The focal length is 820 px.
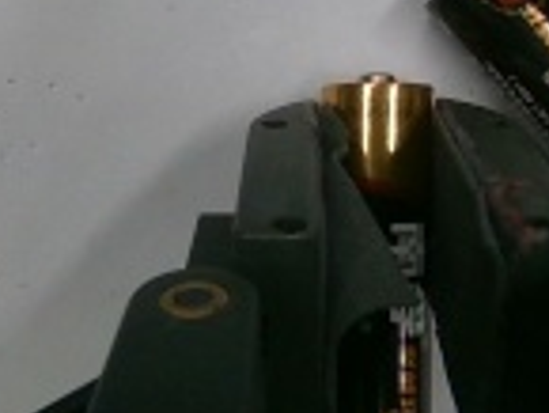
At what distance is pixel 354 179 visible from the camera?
0.097 meters

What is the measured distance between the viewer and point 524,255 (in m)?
0.065

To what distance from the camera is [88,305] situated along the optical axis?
0.112 m

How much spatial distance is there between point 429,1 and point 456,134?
0.021 m

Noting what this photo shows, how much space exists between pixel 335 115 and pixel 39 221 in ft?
0.139

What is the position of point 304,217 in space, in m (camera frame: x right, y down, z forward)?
(0.003, 0.001, 0.074)

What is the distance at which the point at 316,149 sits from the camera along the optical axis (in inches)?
3.50

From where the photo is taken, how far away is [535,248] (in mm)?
65

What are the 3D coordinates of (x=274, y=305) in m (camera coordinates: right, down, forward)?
(0.000, 0.008, 0.072)

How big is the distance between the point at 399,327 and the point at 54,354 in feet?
0.156

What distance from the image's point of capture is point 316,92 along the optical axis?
0.366 ft

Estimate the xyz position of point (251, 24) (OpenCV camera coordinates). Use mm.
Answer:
(-3, -25, 110)

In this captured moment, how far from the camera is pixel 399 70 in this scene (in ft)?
0.366

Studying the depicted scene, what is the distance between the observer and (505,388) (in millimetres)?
70

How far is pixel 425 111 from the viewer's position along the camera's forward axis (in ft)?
0.320
